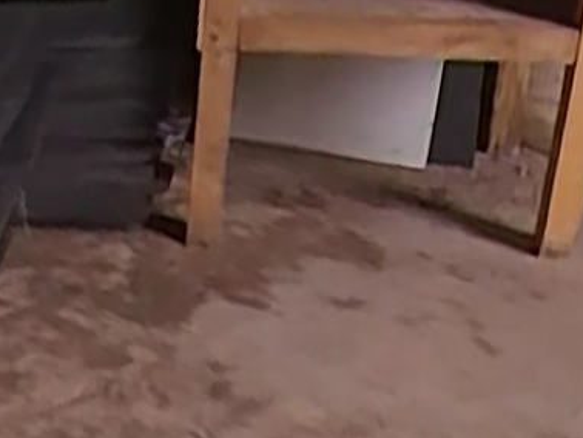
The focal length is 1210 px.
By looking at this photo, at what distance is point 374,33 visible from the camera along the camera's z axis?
1198 millimetres

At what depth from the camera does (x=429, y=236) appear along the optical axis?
1.330 metres

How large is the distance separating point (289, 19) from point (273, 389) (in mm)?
422

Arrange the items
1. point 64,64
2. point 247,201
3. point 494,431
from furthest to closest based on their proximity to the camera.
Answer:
point 247,201 → point 64,64 → point 494,431

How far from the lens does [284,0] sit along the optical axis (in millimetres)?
1252

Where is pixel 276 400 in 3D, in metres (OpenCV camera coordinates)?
(-0.012, 0.149, 1.004)

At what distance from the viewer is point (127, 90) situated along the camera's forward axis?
1268 millimetres

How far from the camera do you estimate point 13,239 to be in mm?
1243

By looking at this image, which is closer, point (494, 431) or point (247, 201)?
point (494, 431)

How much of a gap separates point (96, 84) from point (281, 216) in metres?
0.257

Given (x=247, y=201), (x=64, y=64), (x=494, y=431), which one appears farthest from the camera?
(x=247, y=201)

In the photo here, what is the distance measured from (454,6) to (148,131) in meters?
0.347

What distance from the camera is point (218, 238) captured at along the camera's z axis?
1286 mm

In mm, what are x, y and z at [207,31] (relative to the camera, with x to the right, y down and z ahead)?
(-84, -187, 1207)

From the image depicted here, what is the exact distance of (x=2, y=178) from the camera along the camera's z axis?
956 mm

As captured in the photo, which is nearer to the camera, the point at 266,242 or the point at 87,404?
the point at 87,404

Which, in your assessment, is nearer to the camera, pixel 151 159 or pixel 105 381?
pixel 105 381

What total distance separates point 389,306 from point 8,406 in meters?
0.378

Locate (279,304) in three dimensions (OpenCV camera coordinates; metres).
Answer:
(-0.011, 0.083, 1.183)

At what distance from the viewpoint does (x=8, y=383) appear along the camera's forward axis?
1036 mm

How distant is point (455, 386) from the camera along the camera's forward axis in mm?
1046

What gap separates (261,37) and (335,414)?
47.3 centimetres

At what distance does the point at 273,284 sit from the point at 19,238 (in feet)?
0.870
